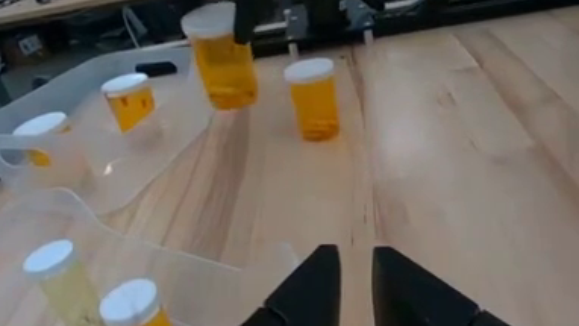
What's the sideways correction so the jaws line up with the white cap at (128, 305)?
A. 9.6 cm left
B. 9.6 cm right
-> A
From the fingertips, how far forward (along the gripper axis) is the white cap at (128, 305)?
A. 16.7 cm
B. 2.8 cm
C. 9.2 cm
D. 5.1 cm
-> C
